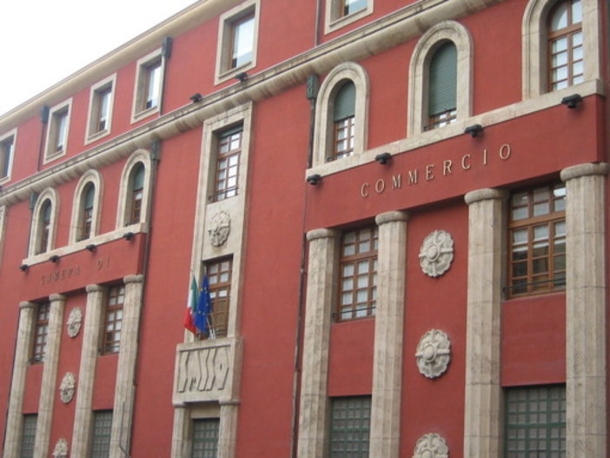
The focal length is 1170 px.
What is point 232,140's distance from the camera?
28.4 meters

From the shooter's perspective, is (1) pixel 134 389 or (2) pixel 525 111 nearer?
(2) pixel 525 111

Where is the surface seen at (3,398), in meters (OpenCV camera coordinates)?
(-8.90, 5.00, 34.56)

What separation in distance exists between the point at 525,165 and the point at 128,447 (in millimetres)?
13371

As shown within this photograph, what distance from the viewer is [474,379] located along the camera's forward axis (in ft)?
66.1

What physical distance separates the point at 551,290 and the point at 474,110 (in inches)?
155

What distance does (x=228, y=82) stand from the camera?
28.8m

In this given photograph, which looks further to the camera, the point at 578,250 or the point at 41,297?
the point at 41,297

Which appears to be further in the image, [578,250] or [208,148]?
[208,148]

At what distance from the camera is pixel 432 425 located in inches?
829

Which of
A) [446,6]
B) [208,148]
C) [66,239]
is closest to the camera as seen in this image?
[446,6]

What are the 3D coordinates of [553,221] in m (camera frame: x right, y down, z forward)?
(4.23, -0.13, 19.91)

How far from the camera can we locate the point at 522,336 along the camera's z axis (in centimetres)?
1975

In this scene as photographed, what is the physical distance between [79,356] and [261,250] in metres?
7.99

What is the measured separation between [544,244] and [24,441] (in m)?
18.9

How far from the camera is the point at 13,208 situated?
3747 cm

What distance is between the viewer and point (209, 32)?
3006 cm

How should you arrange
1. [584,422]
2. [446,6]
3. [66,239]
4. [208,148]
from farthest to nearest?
1. [66,239]
2. [208,148]
3. [446,6]
4. [584,422]

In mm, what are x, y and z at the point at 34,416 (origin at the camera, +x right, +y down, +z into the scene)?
(-7648, 5304, 33125)

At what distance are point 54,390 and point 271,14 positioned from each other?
39.9 feet

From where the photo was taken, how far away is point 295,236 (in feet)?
82.8

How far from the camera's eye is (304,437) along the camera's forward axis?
919 inches

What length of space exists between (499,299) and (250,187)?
8.38 metres
